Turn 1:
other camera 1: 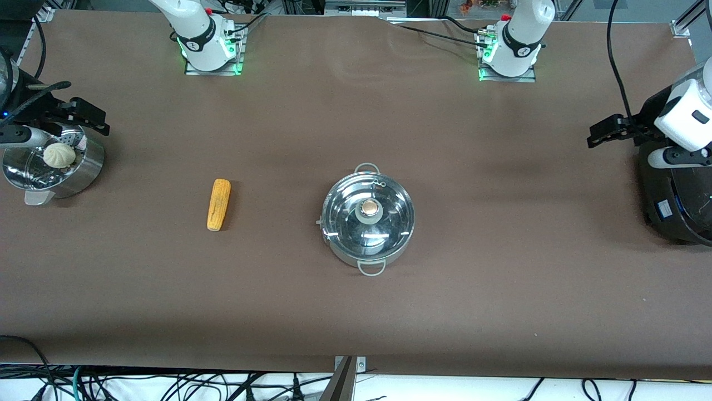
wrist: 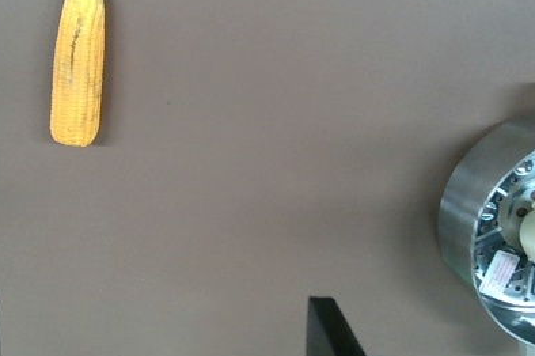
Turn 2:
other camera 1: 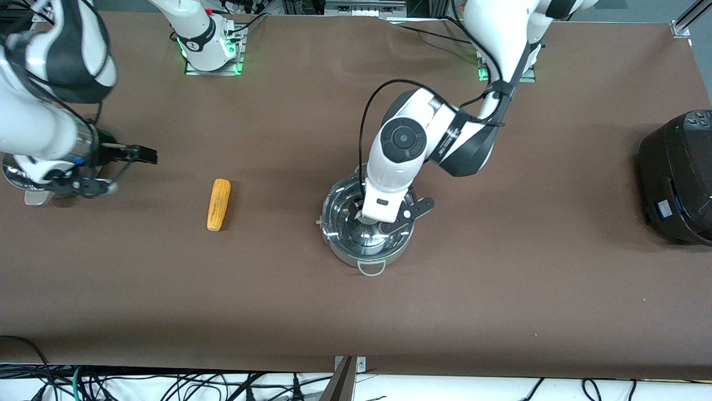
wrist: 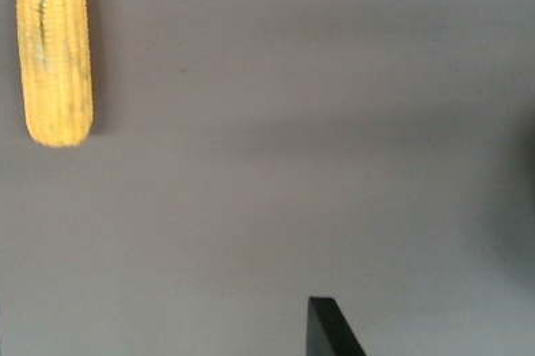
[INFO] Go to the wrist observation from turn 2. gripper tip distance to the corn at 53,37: 23.3 centimeters
